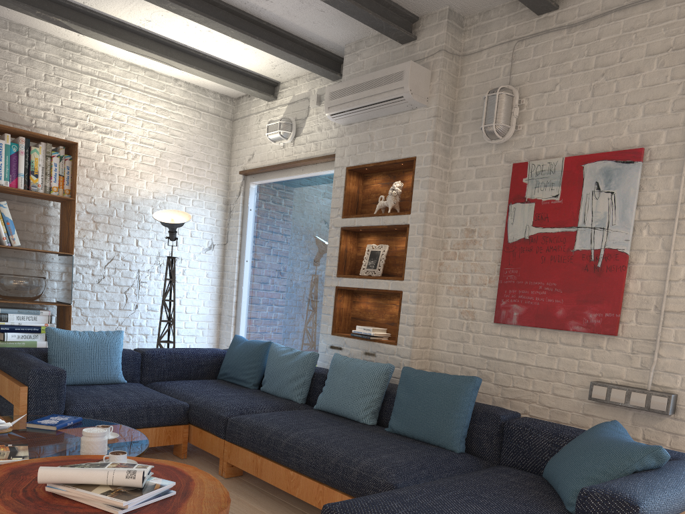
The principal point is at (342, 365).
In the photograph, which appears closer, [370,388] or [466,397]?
[466,397]

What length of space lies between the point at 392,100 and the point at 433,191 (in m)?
0.64

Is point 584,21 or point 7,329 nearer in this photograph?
point 584,21

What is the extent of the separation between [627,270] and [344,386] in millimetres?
1730

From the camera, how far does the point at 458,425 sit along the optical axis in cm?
310

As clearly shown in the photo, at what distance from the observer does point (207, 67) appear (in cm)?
482

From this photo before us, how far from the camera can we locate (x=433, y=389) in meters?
3.23

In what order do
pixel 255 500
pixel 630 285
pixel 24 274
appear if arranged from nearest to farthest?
pixel 630 285 < pixel 255 500 < pixel 24 274

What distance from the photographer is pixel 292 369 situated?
418 cm

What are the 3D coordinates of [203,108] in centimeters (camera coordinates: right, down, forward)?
(-133, -246, 557)

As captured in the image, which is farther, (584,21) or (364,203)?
(364,203)

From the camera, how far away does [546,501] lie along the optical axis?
7.87 ft

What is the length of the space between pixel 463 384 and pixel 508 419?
0.30 metres

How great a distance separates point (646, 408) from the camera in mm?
2885

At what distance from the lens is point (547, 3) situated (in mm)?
3230

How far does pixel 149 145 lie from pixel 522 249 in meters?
3.61

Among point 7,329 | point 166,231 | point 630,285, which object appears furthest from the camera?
point 166,231

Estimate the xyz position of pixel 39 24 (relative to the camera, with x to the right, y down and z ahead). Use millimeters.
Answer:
(-2322, -2611, 4463)

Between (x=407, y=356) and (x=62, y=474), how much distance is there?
248 cm

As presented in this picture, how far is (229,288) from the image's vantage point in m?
5.88

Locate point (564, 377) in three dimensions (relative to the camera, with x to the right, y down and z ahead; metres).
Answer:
(1.25, 0.06, 3.28)

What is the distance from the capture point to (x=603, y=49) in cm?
310

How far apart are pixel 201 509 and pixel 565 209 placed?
253 centimetres
